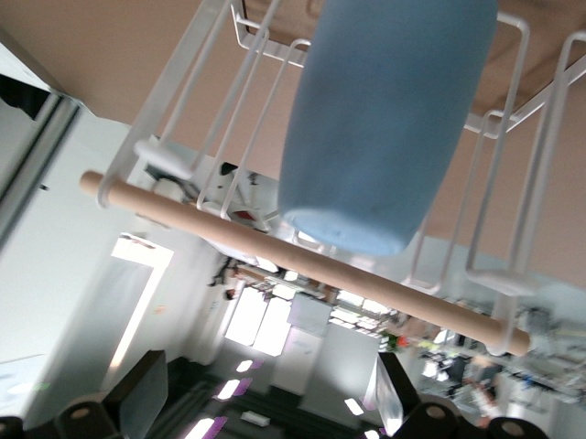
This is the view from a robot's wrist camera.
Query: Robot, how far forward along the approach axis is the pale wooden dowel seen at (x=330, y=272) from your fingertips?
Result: Around 23 mm to go.
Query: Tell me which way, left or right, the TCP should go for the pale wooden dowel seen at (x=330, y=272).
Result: Right, judging by the image.
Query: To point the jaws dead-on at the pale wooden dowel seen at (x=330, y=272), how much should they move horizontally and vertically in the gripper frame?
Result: Shift 28 mm to the right and 35 mm up.
